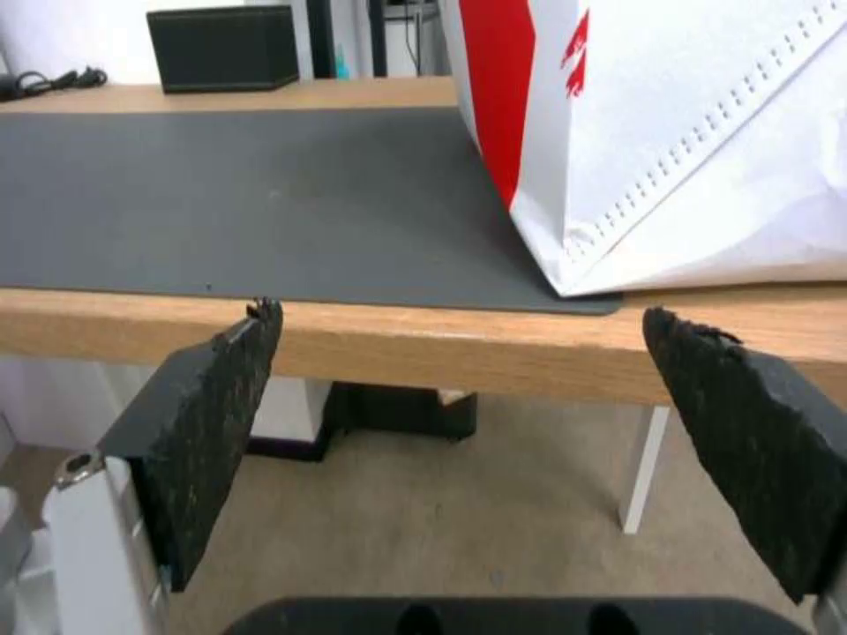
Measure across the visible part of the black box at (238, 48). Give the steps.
Actual size ≈ 23.1 cm
Edges: (155, 53), (294, 46)
Size in the image = sqrt((294 - 155)^2 + (53 - 46)^2) = 139 px
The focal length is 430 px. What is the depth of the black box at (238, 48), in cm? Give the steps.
Depth = focal length * actual size / size in the image = 430 * 23.1 / 139 = 71.5 cm
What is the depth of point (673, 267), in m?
0.200
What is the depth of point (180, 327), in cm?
22.0
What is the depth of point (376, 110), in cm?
55.2
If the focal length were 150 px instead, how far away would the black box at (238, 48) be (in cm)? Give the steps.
Depth = focal length * actual size / size in the image = 150 * 23.1 / 139 = 24.9 cm
